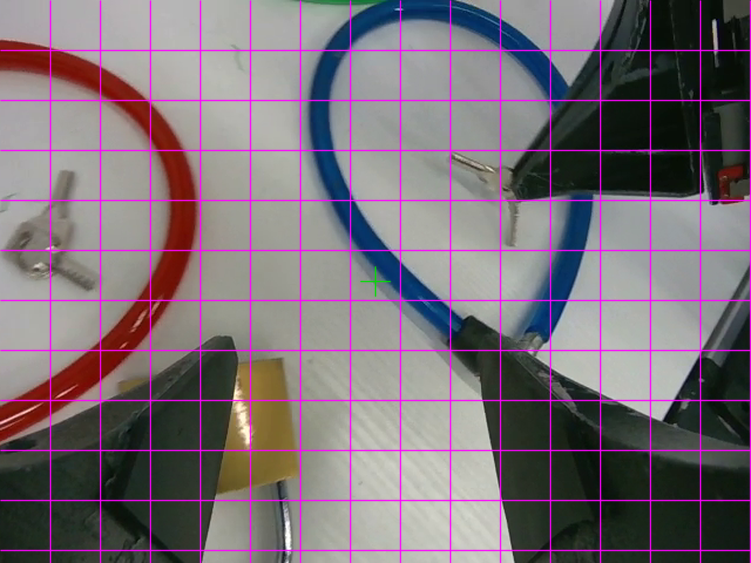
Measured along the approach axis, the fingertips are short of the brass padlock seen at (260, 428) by 0.2 in.
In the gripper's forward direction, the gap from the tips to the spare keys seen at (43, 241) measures 2.8 in.
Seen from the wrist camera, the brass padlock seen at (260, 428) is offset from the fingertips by 1.6 in to the left.
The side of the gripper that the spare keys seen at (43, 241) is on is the left.
